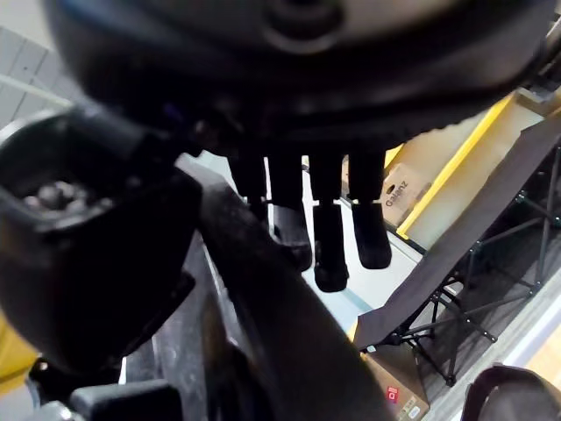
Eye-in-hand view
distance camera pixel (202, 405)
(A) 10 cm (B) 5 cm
(A)
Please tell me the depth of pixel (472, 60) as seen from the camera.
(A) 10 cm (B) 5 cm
(B)
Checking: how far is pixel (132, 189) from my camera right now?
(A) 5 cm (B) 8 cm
(A)
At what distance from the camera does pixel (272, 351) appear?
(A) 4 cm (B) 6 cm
(B)
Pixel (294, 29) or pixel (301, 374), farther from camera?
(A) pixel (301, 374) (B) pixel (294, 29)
(A)
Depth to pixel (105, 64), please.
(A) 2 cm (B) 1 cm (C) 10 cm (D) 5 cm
(D)
